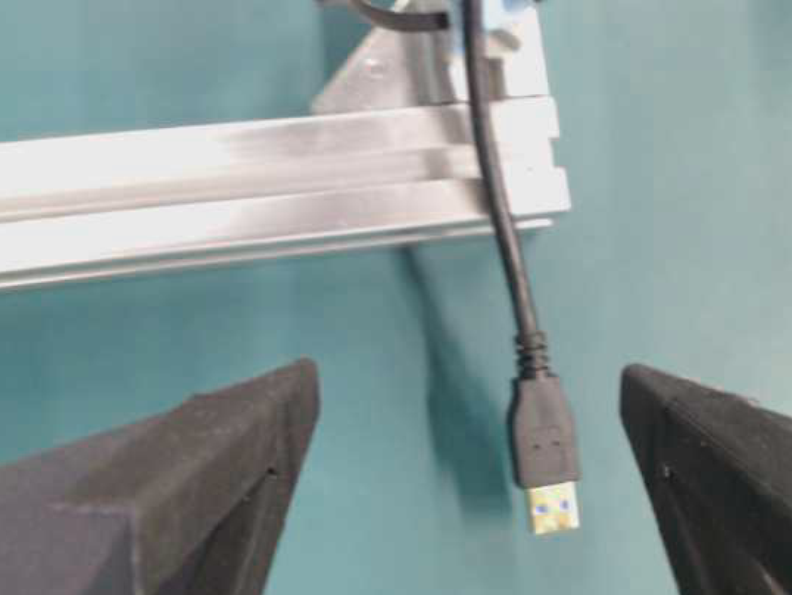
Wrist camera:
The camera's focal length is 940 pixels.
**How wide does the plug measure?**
1.6cm

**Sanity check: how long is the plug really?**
4.0cm

